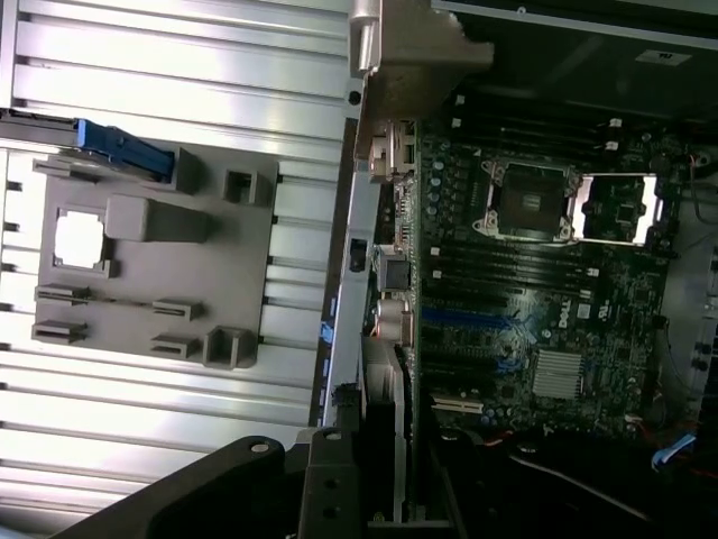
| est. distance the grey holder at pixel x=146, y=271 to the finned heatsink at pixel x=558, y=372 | 41 centimeters |
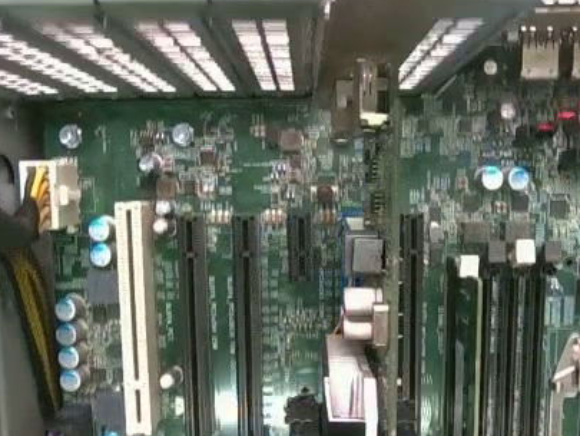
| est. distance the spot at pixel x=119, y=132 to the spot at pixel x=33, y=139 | 3 centimeters |
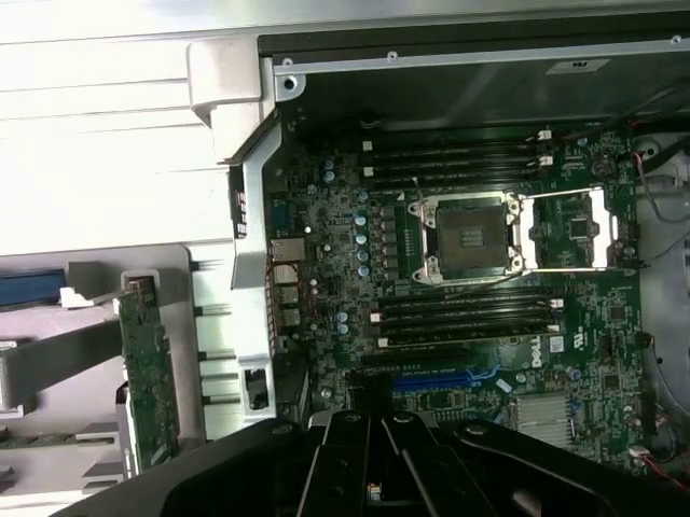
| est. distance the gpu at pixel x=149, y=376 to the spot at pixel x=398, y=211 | 23 centimeters |
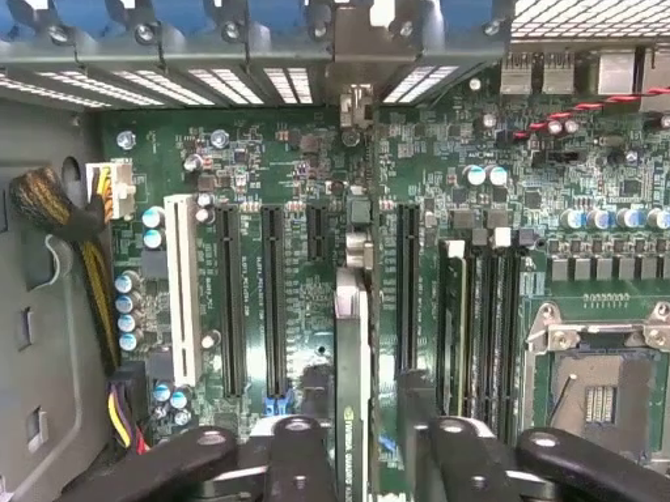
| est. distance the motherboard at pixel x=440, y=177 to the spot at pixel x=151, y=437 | 18 centimeters |
